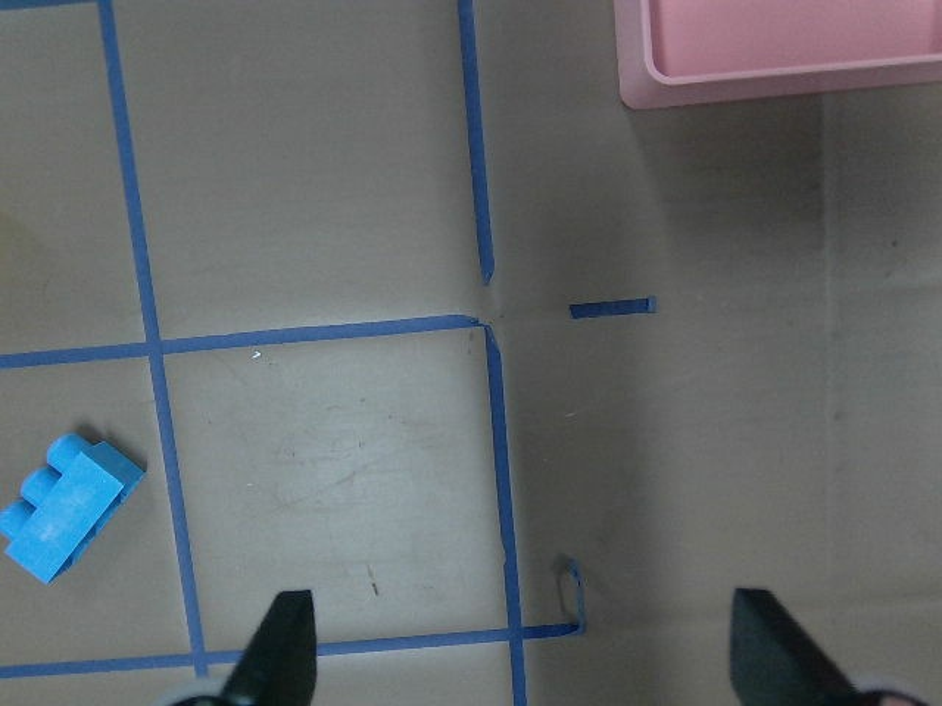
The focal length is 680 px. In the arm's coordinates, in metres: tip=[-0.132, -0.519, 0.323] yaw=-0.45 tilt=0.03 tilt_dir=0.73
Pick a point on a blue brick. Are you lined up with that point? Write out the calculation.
Blue brick: at (74, 493)
Where the gripper would land: (491, 394)
Offset right in the picture ≈ -0.289 m
Offset up in the picture ≈ -0.059 m
Picture right, in the arm's axes = (cos(yaw), sin(yaw)) = (cos(-0.45), sin(-0.45)) = (0.900, -0.435)
Picture up, in the arm's axes = (-sin(yaw), cos(yaw)) = (0.435, 0.900)
Move = offset right × picture right + offset up × picture up = -0.289 × (0.900, -0.435) + (-0.059) × (0.435, 0.900) = (-0.286, 0.073) m
New position = tip + move = (-0.132, -0.519) + (-0.286, 0.073) = (-0.418, -0.446) m
Length of the move = √((-0.286)² + 0.073²) = 0.295 m
Lined up (within 0.02 m)? 0.295 ≥ 0.02, so no
